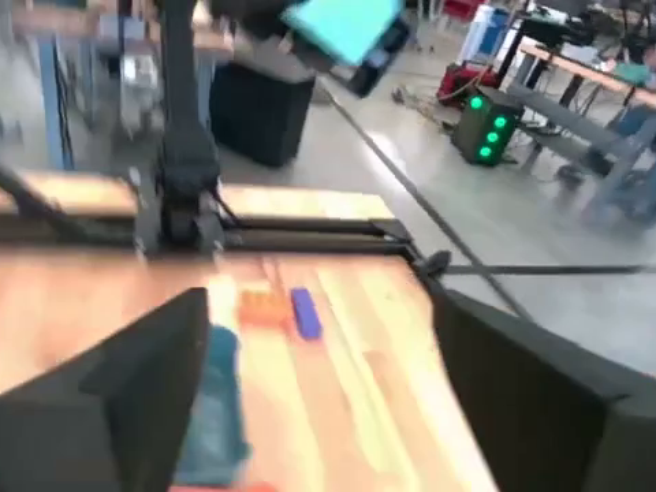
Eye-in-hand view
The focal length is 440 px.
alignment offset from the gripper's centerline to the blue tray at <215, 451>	left 2.5 inches, then down 10.5 inches
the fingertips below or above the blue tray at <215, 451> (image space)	above
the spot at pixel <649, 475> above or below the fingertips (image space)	below
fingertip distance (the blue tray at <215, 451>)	13.6 inches
